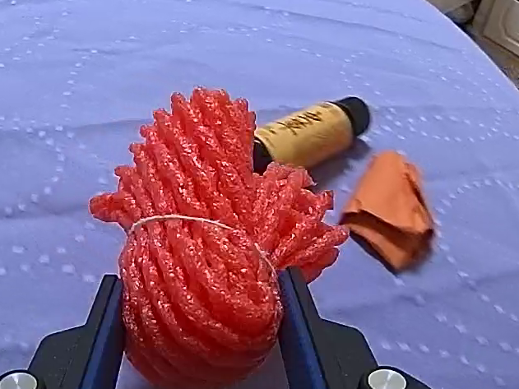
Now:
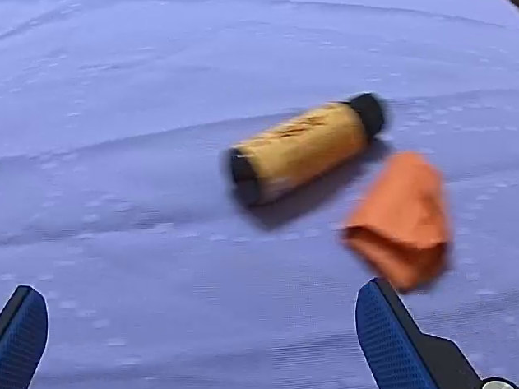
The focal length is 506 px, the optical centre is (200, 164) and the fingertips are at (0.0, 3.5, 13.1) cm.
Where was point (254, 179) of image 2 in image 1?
[268, 164]
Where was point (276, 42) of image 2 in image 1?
[259, 45]
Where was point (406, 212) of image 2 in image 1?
[400, 202]
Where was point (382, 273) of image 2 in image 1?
[379, 254]
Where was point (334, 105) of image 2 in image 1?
[327, 105]
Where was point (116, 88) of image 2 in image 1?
[109, 73]
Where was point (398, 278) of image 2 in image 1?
[391, 259]
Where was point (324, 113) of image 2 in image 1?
[320, 110]
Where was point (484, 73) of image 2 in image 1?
[444, 90]
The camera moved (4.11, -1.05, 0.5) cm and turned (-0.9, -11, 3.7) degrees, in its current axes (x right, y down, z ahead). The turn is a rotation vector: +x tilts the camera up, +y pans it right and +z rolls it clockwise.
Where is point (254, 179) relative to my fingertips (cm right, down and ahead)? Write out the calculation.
Same point in image 1: (268, 164)
Lens distortion: small
Without the rotation = (268, 164) rotated by (0.9, 11, -3.7) degrees = (370, 148)
Shift in x = 370 - 254 = 116 px
Pixels from centre = 370 - 200 = 170 px
Depth = (focal length · move right - pixels from centre · move ahead) / shift = (506 · 4.11 - 170 · 0.5) / 116 = (2079.66 - 85) / 116 = 1994.66 / 116 = 17.2 cm
Right of the camera = (x - centre x) · depth / focal length = (254 - 200) · 17.2 / 506 = 1.8 cm
Down from the camera = (y - centre y) · depth / focal length = (179 - 164) · 17.2 / 506 = 0.5 cm
Offset = (right, down, depth) - fingertips = (1.8, 0.5, 17.2) - (0.0, 3.5, 13.1) = (1.8, -3.0, 4.1) cm
If I closed now, would that point be between the fingertips? no
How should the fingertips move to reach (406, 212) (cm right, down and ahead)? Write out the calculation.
Same point in image 1: (400, 202)
Lens distortion: noticeable, but triangulation still works here
Without the rotation = (400, 202) rotated by (0.9, 11, -3.7) degrees = (525, 180)
Shift in x = 525 - 406 = 119 px
Pixels from centre = 525 - 200 = 325 px
Depth = (focal length · move right - pixels from centre · move ahead) / shift = (506 · 4.11 - 325 · 0.5) / 119 = (2079.66 - 162.5) / 119 = 1917.16 / 119 = 16.1 cm
Right of the camera ≈ 7.0 cm
Down from the camera ≈ 1.6 cm
Offset = (right, down, depth) - fingertips = (7.0, 1.6, 16.1) - (0.0, 3.5, 13.1) = (7.0, -1.9, 3.0) cm
If I closed now, would that point be between the fingertips? no
